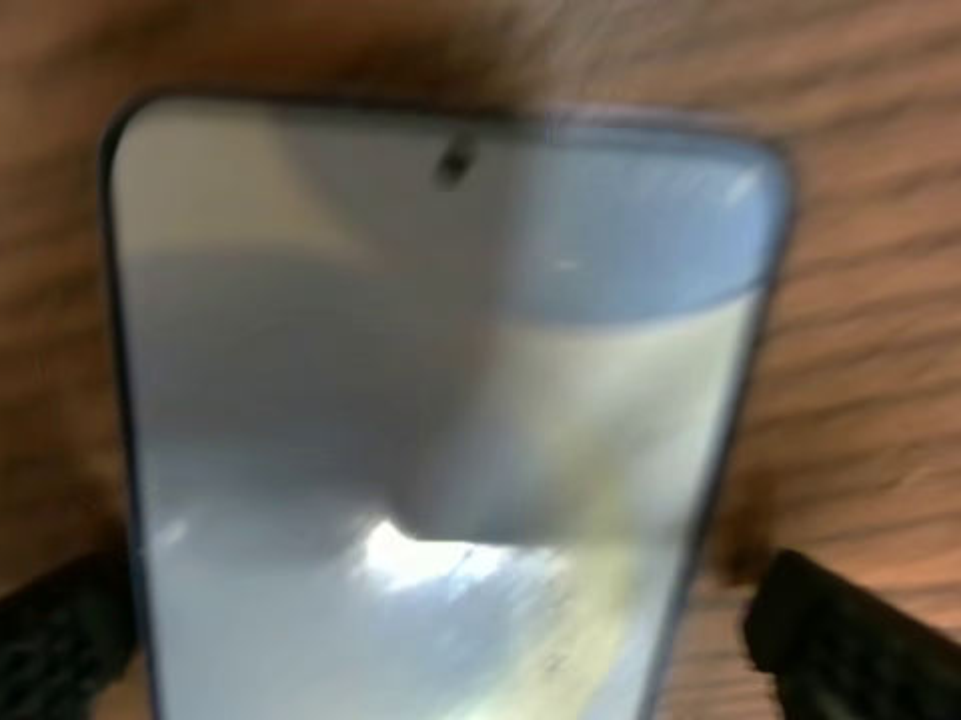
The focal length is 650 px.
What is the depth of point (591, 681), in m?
0.102
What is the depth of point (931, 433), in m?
0.092
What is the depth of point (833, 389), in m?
0.089
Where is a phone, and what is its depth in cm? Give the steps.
Pixel: (441, 297)
Edges: (123, 407), (735, 407)
Apparent size = 735 - 123 = 612 px
Real size: about 8.1 cm
Distance from the camera = focal length * real size / apparent size = 650 * 8.1 / 612 = 8.6 cm
